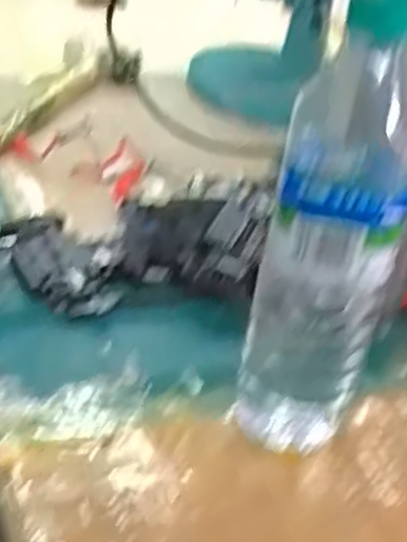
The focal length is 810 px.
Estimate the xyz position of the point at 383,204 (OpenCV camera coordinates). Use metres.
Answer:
(0.079, -0.029, 0.369)

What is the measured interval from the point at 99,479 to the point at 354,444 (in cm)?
14.7

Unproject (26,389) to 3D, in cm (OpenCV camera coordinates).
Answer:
(-9.9, 6.6, 44.6)

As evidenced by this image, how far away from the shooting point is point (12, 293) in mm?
527

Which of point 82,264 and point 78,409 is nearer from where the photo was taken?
point 78,409

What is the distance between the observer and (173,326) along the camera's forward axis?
20.58 inches

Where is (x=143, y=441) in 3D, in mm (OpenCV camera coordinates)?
(-32, 90, 425)

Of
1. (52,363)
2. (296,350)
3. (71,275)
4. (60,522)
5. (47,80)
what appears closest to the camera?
(60,522)

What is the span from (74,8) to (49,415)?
94.7 cm

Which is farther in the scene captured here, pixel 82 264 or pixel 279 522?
pixel 82 264

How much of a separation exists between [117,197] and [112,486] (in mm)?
298

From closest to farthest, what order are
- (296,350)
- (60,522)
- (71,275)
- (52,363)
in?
1. (60,522)
2. (296,350)
3. (52,363)
4. (71,275)

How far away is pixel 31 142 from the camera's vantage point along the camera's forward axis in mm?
690

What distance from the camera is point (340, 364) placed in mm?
411

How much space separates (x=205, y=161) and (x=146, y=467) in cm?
35.6

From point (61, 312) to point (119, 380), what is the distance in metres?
0.063

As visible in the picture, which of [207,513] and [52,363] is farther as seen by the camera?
[52,363]

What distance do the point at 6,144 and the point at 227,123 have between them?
1.015 ft

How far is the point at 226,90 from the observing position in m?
0.905

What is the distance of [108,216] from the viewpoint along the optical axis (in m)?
0.610

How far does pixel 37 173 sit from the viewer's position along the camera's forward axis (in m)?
0.662

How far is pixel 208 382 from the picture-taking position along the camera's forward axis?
480 millimetres

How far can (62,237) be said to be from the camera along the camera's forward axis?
576 mm
